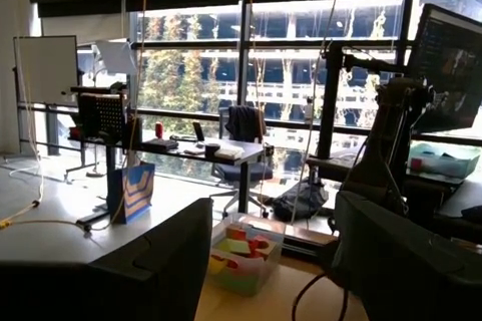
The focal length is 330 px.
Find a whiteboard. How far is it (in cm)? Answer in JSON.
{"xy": [44, 53], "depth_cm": 357.0}
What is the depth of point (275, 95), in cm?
341.6
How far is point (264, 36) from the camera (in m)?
3.365
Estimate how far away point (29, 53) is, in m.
3.646
